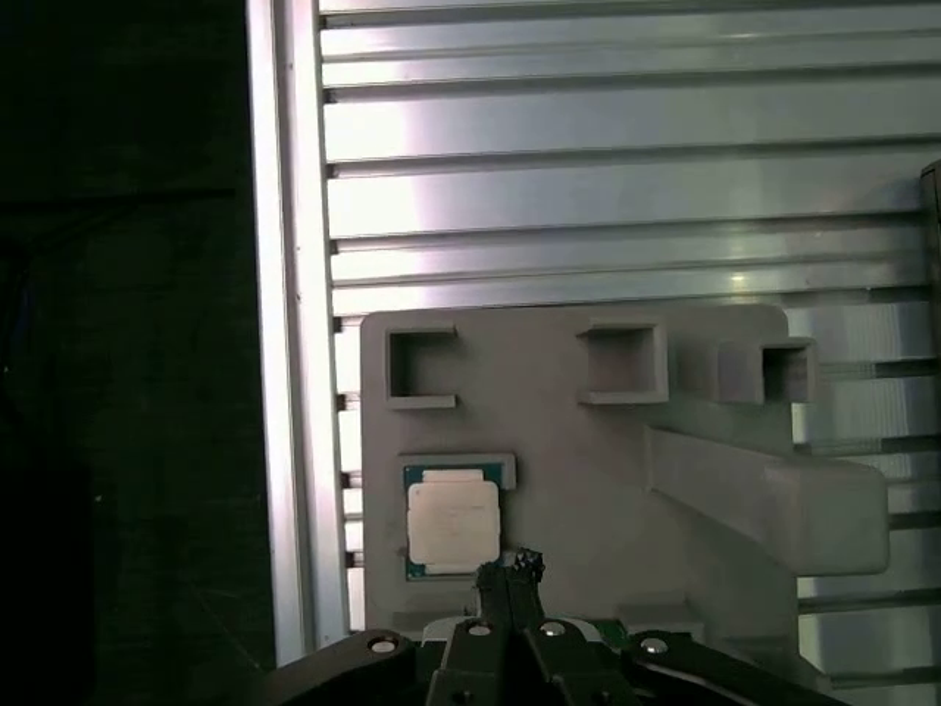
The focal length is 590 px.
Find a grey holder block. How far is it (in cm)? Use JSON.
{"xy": [628, 368], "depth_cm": 29.3}
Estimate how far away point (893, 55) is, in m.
0.306
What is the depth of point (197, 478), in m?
1.107
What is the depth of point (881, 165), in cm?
30.5
